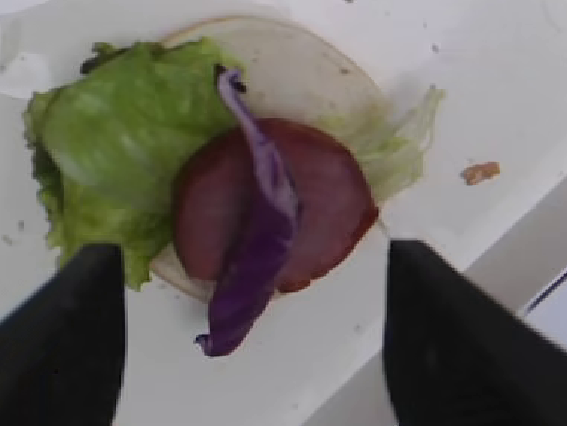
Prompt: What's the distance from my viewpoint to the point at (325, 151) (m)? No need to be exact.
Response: Approximately 0.20 m.

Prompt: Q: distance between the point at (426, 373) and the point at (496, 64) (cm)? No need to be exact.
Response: Approximately 16 cm.

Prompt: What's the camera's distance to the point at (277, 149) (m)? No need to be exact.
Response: Approximately 0.20 m.

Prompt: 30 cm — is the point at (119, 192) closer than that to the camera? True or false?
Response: True.

